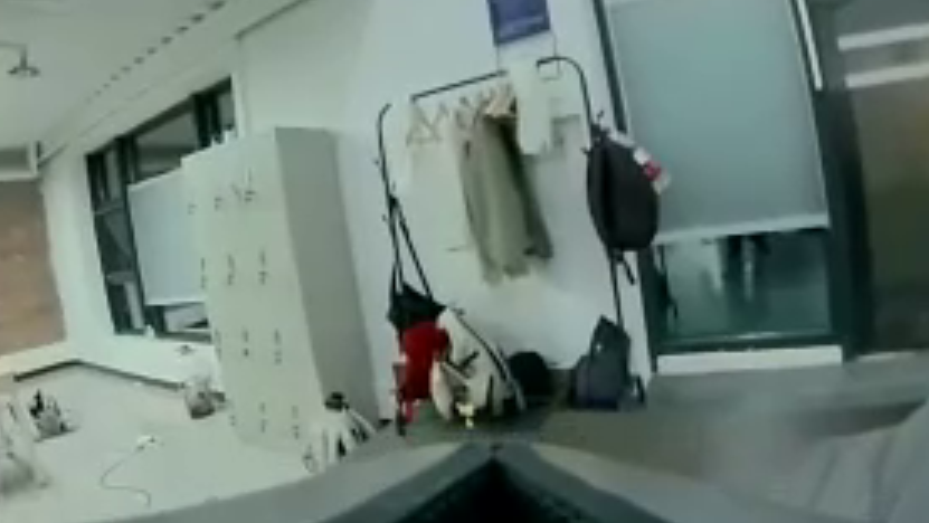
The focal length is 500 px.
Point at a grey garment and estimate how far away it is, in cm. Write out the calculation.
Pixel: (504, 219)
Opposite edges: (475, 119), (521, 274)
Apparent span = sqrt((521 - 475)^2 + (274 - 119)^2) = 162 px
True span ≈ 61.2 cm
Depth = focal length * true span / apparent span = 500 * 61.2 / 162 = 188.9 cm
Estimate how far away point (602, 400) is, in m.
1.86
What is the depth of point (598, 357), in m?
1.94
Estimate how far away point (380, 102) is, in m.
2.67
